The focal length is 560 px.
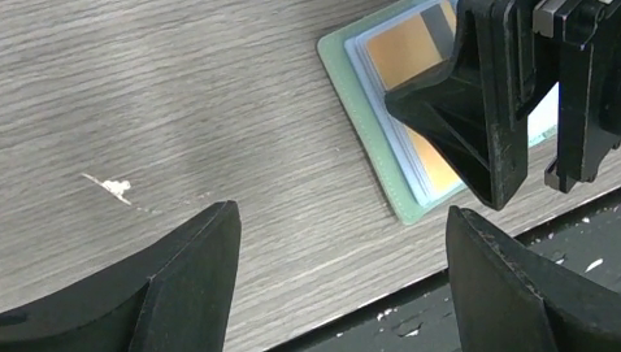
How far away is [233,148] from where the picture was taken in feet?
0.87

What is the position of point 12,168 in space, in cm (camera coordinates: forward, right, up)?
(24.0, -12.2, 0.4)

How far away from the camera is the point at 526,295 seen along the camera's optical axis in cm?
8.4

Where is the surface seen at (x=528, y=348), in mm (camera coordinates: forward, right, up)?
(82, 32, -25)

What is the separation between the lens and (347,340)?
0.962ft

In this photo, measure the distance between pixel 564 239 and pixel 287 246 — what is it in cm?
17.1

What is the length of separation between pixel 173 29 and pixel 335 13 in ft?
0.25

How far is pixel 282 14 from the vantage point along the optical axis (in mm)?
264

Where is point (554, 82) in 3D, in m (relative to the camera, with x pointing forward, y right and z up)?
(0.186, 0.084, 0.032)

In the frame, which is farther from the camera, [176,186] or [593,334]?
[176,186]

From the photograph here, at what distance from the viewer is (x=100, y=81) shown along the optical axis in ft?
0.80

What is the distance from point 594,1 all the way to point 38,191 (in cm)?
22.2

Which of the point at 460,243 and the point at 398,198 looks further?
the point at 398,198

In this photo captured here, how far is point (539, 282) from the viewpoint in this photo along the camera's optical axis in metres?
0.09

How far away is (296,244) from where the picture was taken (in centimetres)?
27.9

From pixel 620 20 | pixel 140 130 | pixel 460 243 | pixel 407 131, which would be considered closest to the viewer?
pixel 460 243

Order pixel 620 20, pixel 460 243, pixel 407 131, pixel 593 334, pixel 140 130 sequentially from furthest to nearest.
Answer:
pixel 407 131, pixel 140 130, pixel 620 20, pixel 460 243, pixel 593 334

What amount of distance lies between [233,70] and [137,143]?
5.4 centimetres

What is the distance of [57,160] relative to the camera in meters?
0.24

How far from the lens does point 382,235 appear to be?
0.962 feet

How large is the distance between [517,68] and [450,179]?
12.6 cm

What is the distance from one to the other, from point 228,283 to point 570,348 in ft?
0.30

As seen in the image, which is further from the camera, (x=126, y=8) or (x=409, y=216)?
(x=409, y=216)
